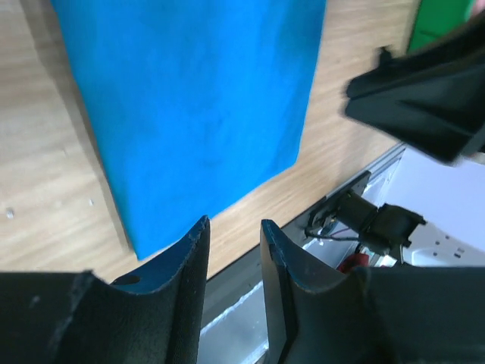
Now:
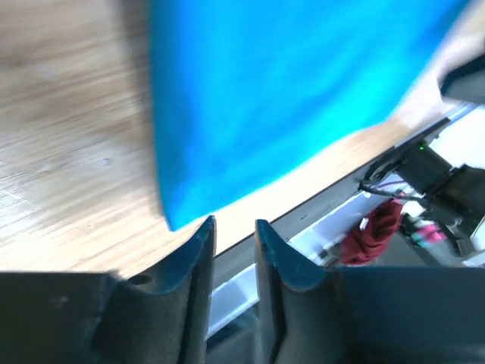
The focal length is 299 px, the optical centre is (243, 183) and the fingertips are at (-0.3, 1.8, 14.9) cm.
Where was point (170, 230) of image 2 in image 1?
[139, 259]
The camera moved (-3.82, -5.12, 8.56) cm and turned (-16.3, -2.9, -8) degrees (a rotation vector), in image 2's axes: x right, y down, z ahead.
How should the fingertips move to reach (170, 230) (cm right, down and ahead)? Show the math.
In image 1: (139, 259)
Lens distortion: small
With the camera's turn undone = (139, 259) rotated by (16.3, 2.9, 8) degrees = (155, 159)
Disparity in y = 159 - 230 = -71 px
Pixels from centre = 159 - 183 = -24 px
Depth = (focal length · move down - pixels from centre · move ahead) / disparity = (299 · (-5.12) - (-24) · 8.56) / (-71) = (-1530.88 - (-205.44)) / (-71) = -1325.44 / (-71) = 18.7 cm
Right of the camera = (x - centre x) · depth / focal length = (170 - 243) · 18.7 / 299 = -4.6 cm
Down from the camera = (y - centre y) · depth / focal length = (230 - 183) · 18.7 / 299 = 2.9 cm
From the fingertips = (right, down, depth) - fingertips = (-4.6, 2.9, 18.7) - (-0.3, 1.8, 14.9) = (-4.3, 1.1, 3.8) cm
If I closed now, would that point be between the fingertips? no
